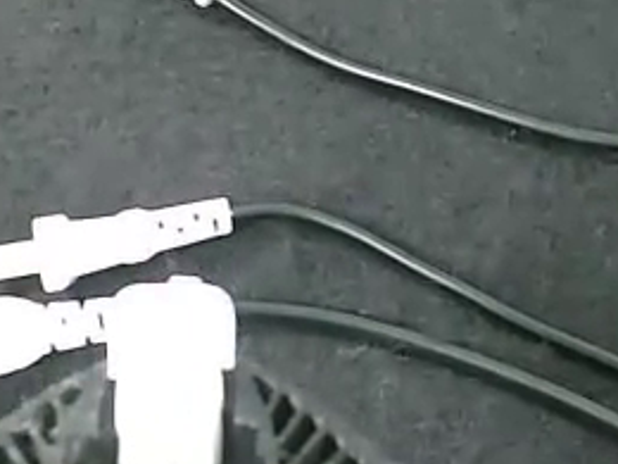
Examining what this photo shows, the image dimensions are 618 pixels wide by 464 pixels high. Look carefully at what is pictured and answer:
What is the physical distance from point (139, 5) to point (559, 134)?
0.095m

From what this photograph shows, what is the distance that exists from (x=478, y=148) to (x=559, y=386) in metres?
0.049

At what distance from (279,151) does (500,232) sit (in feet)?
0.155

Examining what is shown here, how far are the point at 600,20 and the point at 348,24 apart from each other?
50 millimetres

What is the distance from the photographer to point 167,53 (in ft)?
0.766

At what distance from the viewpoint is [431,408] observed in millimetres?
203

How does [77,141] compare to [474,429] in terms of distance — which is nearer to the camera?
[474,429]

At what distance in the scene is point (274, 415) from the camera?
12.3 centimetres

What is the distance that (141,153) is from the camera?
0.227 m

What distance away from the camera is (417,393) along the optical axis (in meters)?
0.204

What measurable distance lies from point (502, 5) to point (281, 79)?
0.047 metres

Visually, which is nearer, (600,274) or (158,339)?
(158,339)

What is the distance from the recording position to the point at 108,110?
0.758ft

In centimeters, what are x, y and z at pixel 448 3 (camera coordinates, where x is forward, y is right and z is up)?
(22.8, 2.9, 4.7)

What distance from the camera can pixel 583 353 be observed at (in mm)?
201

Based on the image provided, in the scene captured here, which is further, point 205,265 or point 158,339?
point 205,265

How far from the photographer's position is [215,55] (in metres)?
0.232

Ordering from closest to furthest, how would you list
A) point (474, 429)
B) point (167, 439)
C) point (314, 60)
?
point (167, 439)
point (474, 429)
point (314, 60)

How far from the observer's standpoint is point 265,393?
5.02 inches

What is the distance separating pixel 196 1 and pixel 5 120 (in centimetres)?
4.9

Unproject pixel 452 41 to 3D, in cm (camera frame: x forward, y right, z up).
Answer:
(22.6, 2.9, 3.9)

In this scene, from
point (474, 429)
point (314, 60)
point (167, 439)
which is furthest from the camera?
point (314, 60)

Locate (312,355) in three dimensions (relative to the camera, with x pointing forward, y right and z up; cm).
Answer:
(20.8, 0.1, -2.4)
